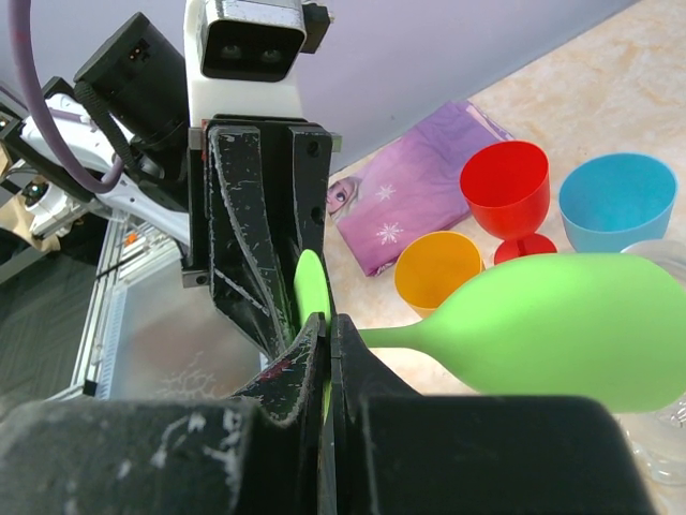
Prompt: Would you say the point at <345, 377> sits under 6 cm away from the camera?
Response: nope

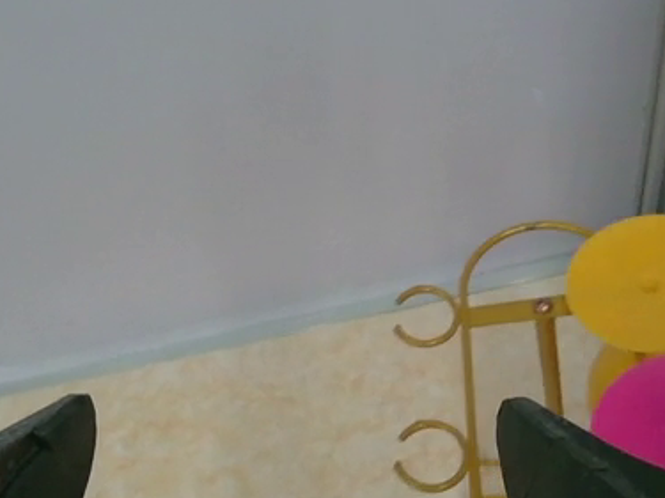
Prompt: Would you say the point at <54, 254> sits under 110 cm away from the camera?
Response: yep

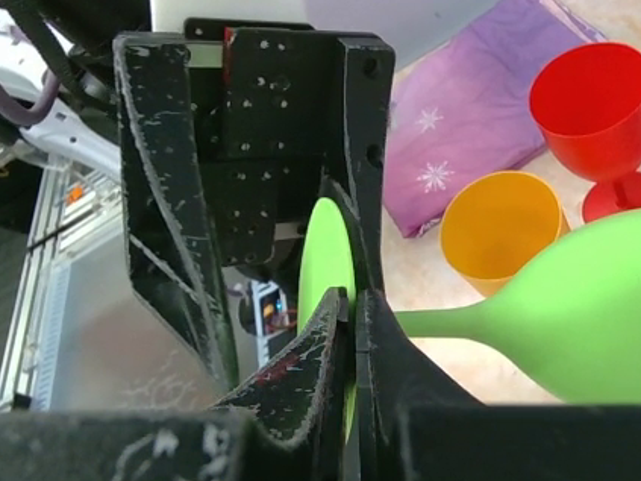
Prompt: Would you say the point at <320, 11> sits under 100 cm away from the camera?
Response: yep

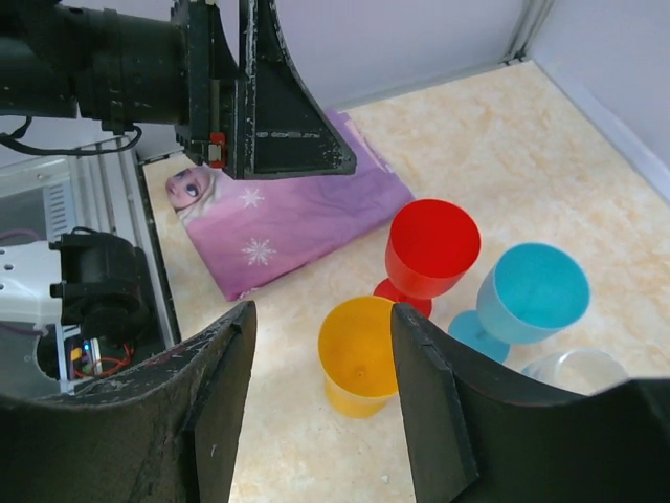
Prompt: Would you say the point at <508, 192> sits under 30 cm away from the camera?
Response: nope

